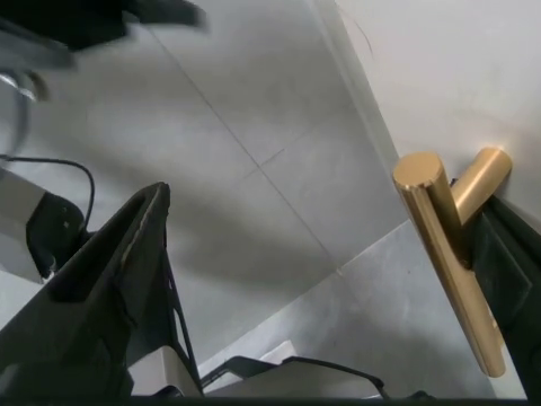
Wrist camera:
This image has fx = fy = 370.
Would you say point 111,184 sits under 940 mm away from the camera? (yes/no)
=> Yes.
How far is point 386,276 from where the picture was taken? (in millimeters) No need to be exact.
=> 852 mm.
What is the true 3D distance from point 386,276 to point 443,338? (in millimeters) No need to be exact.
=> 184 mm.
